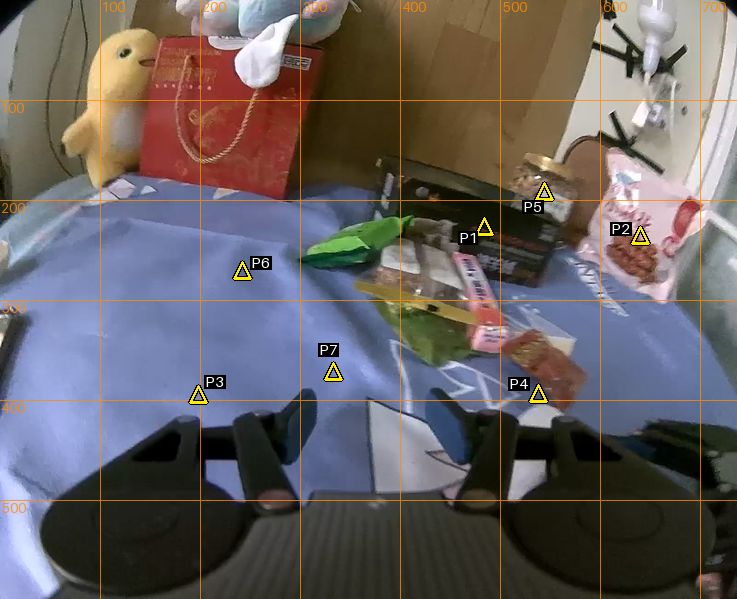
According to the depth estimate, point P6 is 25 centimetres from the camera.
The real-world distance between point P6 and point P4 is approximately 24 centimetres.
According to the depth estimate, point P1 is 32 centimetres from the camera.
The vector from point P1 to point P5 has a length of 21 centimetres.
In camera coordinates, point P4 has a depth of 23 centimetres.
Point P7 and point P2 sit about 58 centimetres from each other.
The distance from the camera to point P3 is 16 centimetres.
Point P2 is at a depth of 46 centimetres.
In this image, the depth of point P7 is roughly 19 centimetres.
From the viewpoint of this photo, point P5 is 44 centimetres away.
